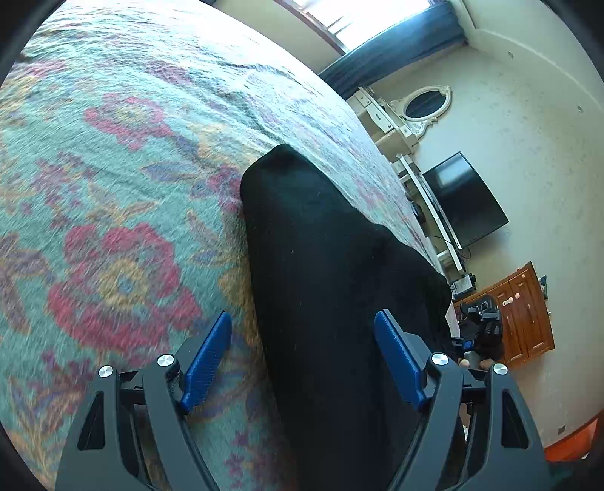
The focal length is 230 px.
1. Distance of the dark TV at pixel <464, 200> from the lens? Answer in a sentence.
The depth is 56.6 inches.
2. ok so the spot at pixel <289, 382> and the spot at pixel <297, 74>, which one is further away from the camera in this shot
Answer in a sentence.
The spot at pixel <297, 74> is more distant.
3. Is the spot at pixel <302, 348> or is the spot at pixel <190, 364> the farther one from the camera? Answer in a sentence.
I'd go with the spot at pixel <302, 348>.
